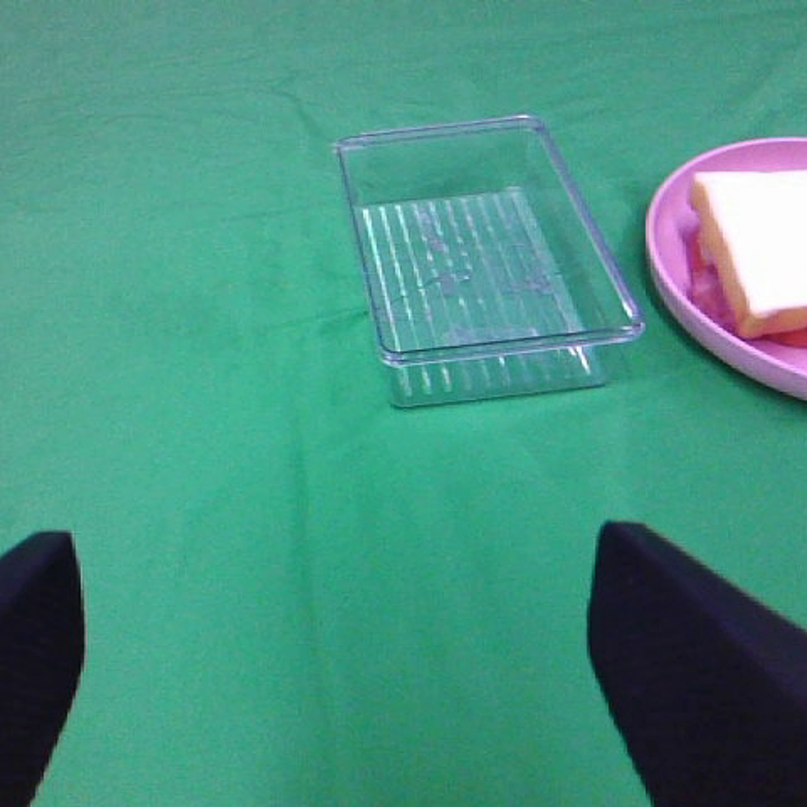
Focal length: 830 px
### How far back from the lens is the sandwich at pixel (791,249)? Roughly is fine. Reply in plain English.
The sandwich at pixel (791,249) sits about 444 mm away.

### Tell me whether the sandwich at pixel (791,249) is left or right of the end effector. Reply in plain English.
It's right for the sandwich at pixel (791,249).

